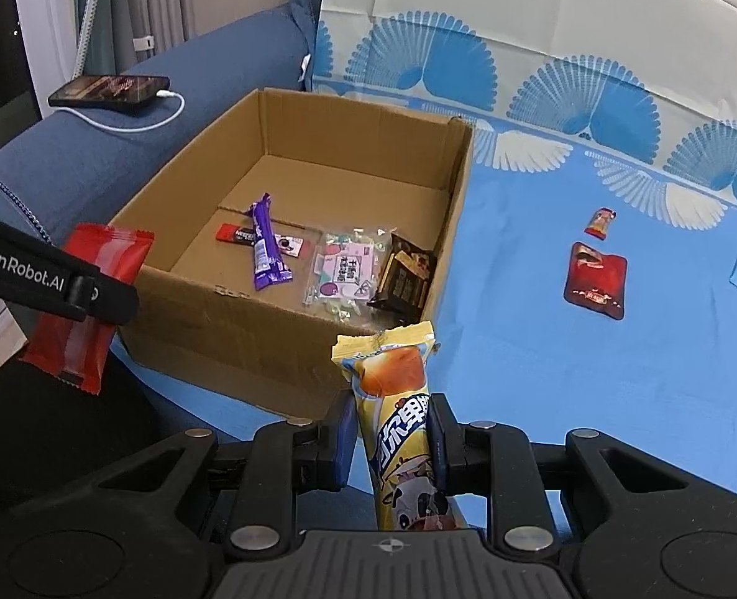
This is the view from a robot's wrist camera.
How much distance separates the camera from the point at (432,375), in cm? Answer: Roughly 42.5 centimeters from the viewpoint.
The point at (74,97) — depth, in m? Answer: The camera is 0.445 meters from the point at (74,97).
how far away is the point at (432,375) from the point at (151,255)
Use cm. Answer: The distance is about 29.5 centimeters.
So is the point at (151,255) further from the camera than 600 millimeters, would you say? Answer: no
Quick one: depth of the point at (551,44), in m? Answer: 0.639 meters or so.
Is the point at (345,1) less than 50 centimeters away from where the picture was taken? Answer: no
